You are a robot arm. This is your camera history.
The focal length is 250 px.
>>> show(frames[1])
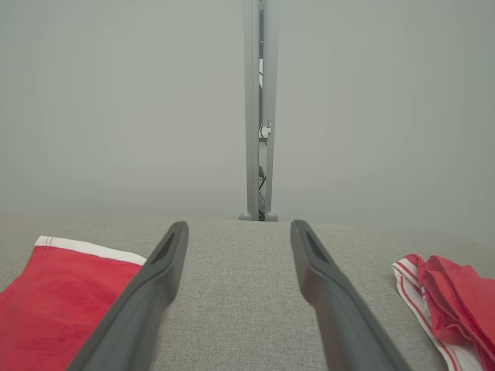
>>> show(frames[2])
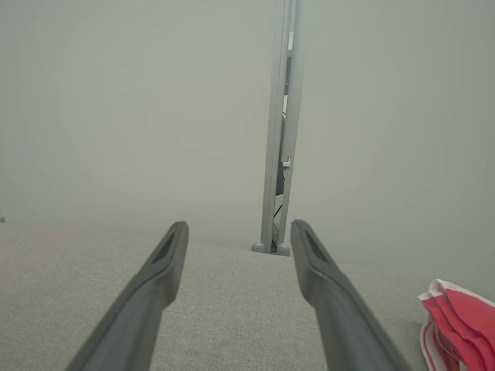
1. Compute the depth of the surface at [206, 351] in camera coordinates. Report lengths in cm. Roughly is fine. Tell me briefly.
Close to 24cm.
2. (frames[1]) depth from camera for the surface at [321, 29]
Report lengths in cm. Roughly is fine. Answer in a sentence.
It's 59cm away.
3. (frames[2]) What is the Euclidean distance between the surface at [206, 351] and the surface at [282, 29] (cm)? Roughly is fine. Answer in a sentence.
My estimate is 67cm.
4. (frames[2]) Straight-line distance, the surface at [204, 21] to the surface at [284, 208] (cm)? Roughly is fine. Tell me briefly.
Around 52cm, point to point.
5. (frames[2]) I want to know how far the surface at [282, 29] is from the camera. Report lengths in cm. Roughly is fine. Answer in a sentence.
That's 62cm.
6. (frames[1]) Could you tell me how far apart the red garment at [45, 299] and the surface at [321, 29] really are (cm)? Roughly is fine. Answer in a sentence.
I get 68cm.
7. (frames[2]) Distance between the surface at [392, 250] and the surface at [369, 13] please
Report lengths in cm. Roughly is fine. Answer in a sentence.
I'd say 59cm.
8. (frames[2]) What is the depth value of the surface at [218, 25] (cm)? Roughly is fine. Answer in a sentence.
The camera is 64cm from the surface at [218, 25].
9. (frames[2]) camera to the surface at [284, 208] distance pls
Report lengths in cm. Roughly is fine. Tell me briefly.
Estimated at 74cm.
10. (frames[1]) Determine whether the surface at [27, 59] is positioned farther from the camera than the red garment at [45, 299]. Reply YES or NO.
YES
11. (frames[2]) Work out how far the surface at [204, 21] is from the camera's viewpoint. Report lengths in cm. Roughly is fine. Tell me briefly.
64cm.
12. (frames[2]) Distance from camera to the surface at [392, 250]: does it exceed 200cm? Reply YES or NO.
NO
